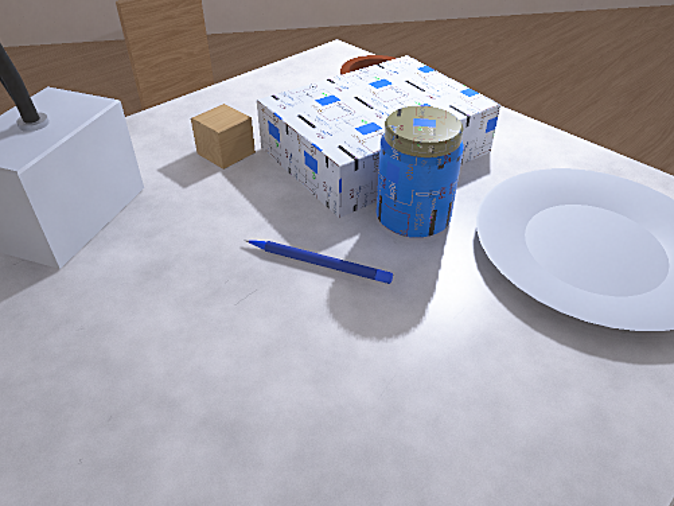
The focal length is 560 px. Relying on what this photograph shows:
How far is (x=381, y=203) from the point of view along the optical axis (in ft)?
1.696

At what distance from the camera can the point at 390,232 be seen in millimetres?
530

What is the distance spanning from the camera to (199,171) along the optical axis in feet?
1.980

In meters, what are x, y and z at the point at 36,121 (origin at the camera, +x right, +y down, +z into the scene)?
(-0.250, -0.110, 0.469)

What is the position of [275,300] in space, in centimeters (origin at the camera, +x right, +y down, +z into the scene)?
(-5.1, 3.9, 46.5)

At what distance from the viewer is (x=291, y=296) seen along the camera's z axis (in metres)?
0.468

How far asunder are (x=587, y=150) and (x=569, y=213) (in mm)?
138

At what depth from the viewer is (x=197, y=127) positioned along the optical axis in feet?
1.961

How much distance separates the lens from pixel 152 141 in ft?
2.125

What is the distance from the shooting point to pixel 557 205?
554 mm

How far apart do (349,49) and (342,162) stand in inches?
16.25

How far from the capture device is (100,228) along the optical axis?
527mm

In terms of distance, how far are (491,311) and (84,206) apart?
364 millimetres

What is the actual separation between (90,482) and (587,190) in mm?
503

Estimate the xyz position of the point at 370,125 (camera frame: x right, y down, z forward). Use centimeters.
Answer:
(3.4, -12.8, 55.7)

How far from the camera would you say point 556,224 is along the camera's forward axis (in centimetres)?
53.3

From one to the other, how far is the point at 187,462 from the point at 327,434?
9.1 cm
